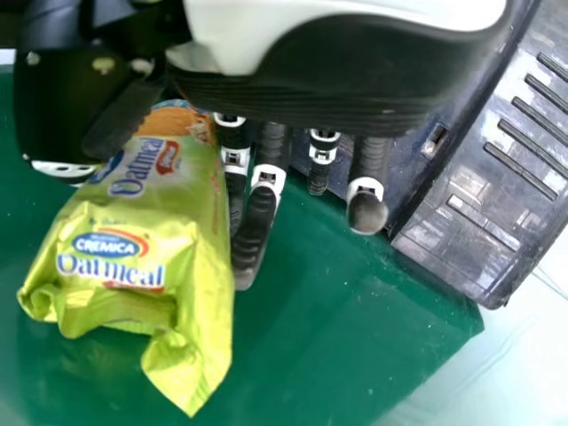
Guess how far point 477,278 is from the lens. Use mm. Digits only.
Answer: 169
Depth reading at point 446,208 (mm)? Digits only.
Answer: 169
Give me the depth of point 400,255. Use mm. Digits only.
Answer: 191
